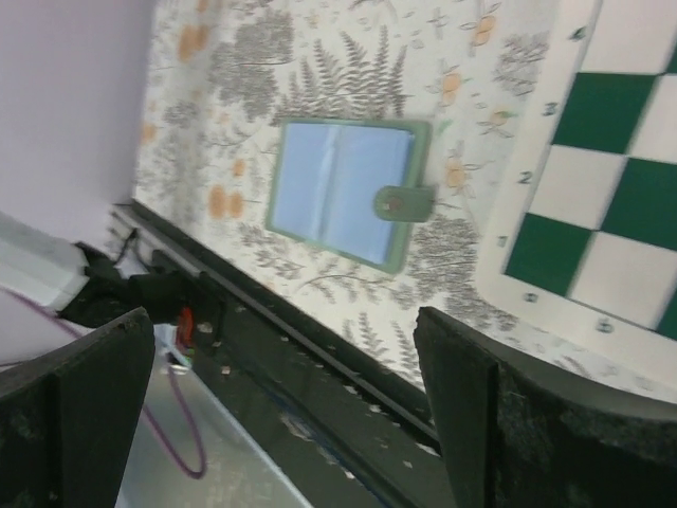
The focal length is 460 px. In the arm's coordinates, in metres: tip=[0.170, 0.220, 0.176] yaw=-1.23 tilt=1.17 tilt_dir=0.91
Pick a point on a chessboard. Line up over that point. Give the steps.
Chessboard: pixel (648, 201)
Where the gripper would land: (526, 292)
Offset right in the picture ≈ 0.056 m
Offset up in the picture ≈ 0.045 m
Picture right, in the arm's axes = (cos(yaw), sin(yaw)) = (cos(-1.23), sin(-1.23)) = (0.334, -0.942)
Picture up, in the arm's axes = (-sin(yaw), cos(yaw)) = (0.942, 0.334)
Move = offset right × picture right + offset up × picture up = 0.056 × (0.334, -0.942) + 0.045 × (0.942, 0.334) = (0.061, -0.038) m
Goal = tip + move = (0.170, 0.220) + (0.061, -0.038) = (0.231, 0.182) m
Distance to move = √(0.061² + (-0.038)²) = 0.072 m
Lined up before the move (within 0.02 m)? 0.072 ≥ 0.02, so no
